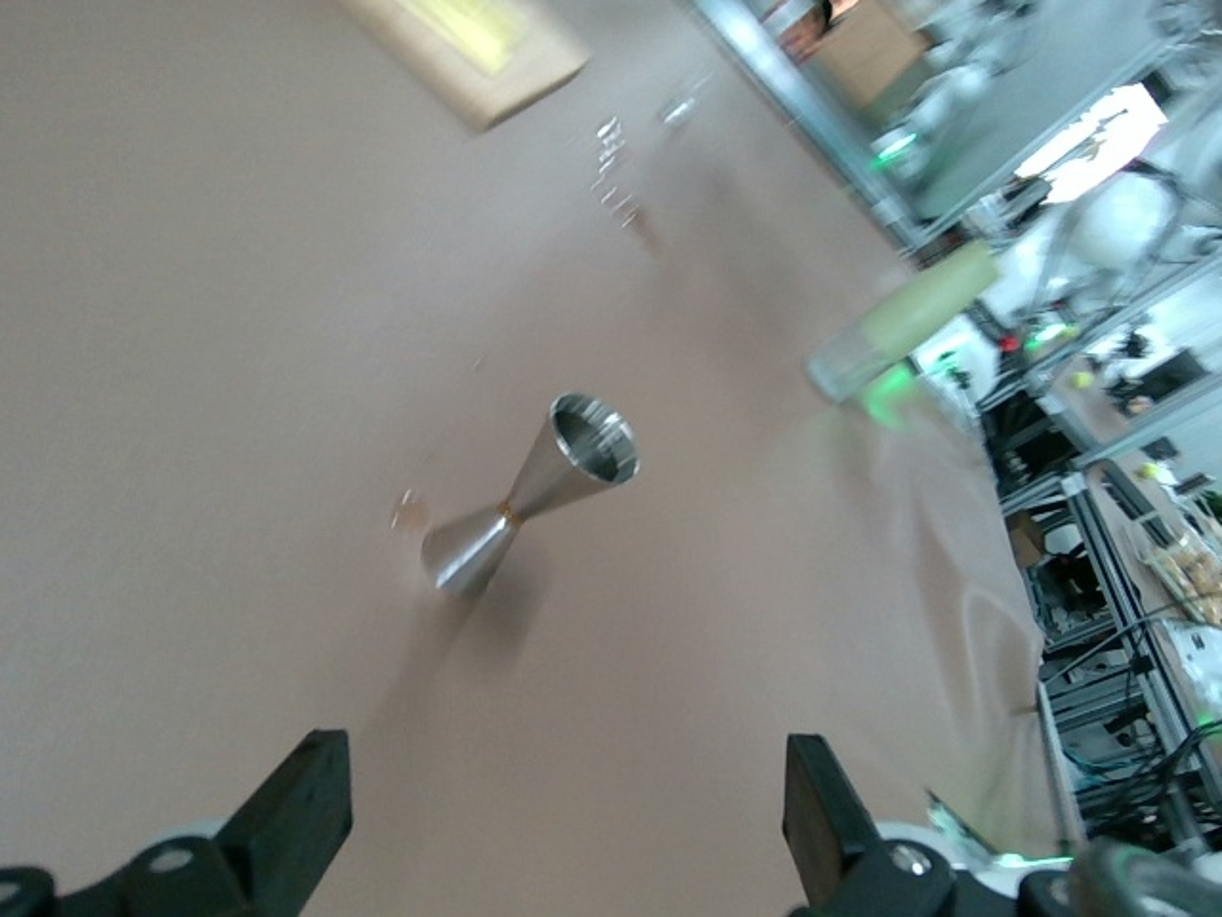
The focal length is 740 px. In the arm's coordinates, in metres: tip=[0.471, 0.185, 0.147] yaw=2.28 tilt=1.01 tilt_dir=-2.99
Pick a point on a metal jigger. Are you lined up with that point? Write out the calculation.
Metal jigger: at (455, 545)
Going straight down, the gripper lands at: (298, 880)
Gap right in the image ≈ 0.033 m
Gap up in the image ≈ 0.150 m
Image right, in the arm's axes = (cos(yaw), sin(yaw)) = (cos(2.28), sin(2.28)) = (-0.651, 0.759)
Image up, in the arm's axes = (-sin(yaw), cos(yaw)) = (-0.759, -0.651)
Move = gap right × image right + gap up × image up = 0.033 × (-0.651, 0.759) + 0.150 × (-0.759, -0.651) = (-0.135, -0.073) m
New position = tip + move = (0.471, 0.185) + (-0.135, -0.073) = (0.336, 0.112) m
Length of the move = √((-0.135)² + (-0.073)²) = 0.153 m
Lined up (within 0.02 m)? 0.153 ≥ 0.02, so no
